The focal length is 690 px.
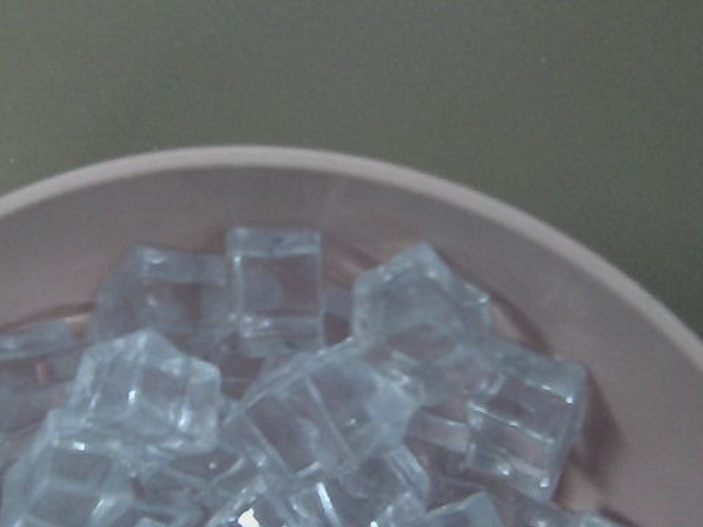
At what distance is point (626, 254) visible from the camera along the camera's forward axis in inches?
8.38

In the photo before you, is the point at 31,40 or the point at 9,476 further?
the point at 31,40

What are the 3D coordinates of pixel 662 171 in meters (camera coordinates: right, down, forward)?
(0.095, -0.028, 0.216)

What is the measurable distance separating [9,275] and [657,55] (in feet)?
0.687

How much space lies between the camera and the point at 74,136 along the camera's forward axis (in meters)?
0.217

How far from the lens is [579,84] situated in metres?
0.219

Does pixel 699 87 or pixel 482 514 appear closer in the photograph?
pixel 482 514

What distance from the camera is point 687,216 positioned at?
0.214 m

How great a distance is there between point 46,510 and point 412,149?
14.3 cm

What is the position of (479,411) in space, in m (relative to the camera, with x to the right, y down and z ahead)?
(0.033, 0.038, 0.179)

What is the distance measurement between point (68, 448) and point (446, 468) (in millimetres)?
91

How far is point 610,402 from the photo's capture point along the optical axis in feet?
0.677

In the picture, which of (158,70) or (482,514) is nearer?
(482,514)

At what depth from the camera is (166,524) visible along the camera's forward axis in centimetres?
15.3

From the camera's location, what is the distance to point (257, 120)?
0.714 feet

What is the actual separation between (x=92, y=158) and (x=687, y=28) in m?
0.191

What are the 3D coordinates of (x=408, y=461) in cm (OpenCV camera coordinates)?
(1.4, 4.8, 16.4)

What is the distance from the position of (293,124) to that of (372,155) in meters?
0.027

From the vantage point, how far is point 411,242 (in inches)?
8.36

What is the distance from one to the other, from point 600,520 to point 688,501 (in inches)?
1.47

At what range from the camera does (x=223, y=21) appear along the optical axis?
0.728 ft
